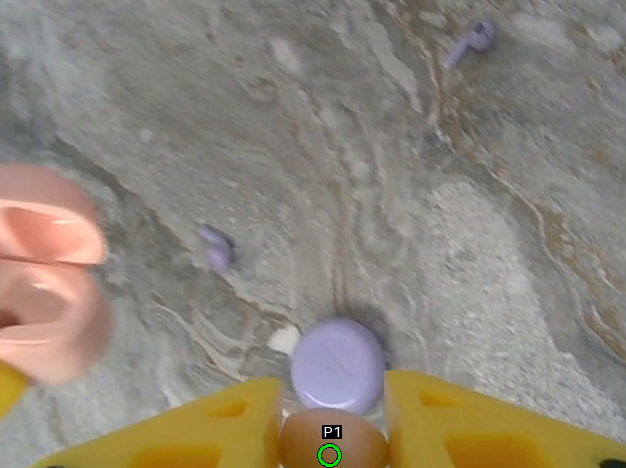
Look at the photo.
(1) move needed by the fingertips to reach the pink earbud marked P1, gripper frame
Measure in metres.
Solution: 0.001 to the left, 0.002 down and 0.009 back
